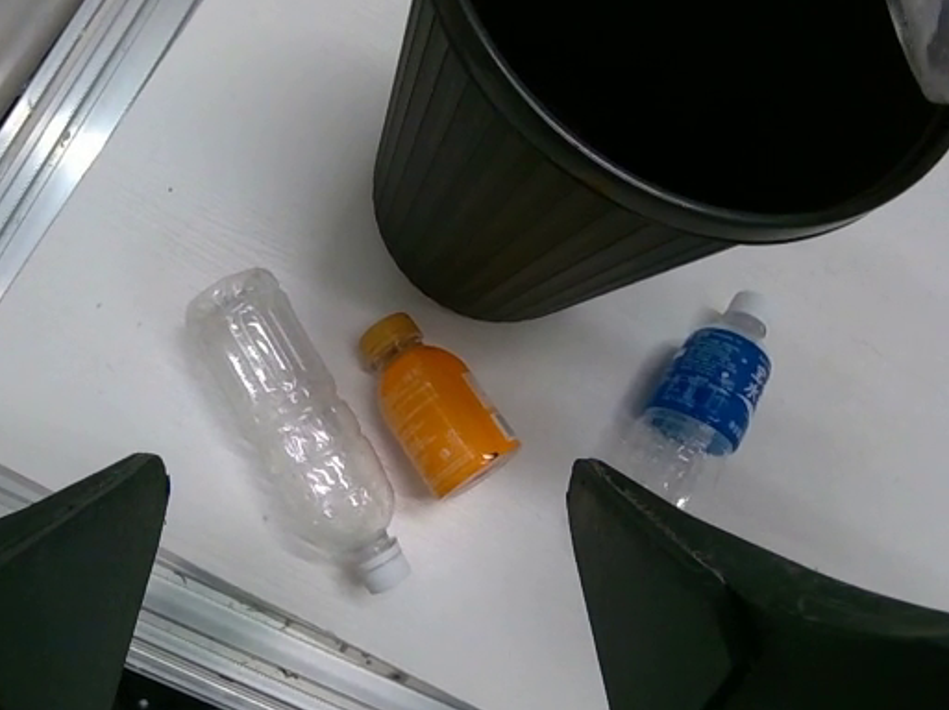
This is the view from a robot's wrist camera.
The side of the image the white cap at (385, 568) must move toward to reach the blue label is the right.
If the robot picked up the black bin at (615, 115), it would carry it to the orange bottle at (454, 435) by moving it to the left in the frame.
Carrying the blue-labelled bottle at (692, 422) to the orange bottle at (454, 435) means a horizontal move to the left in the frame.
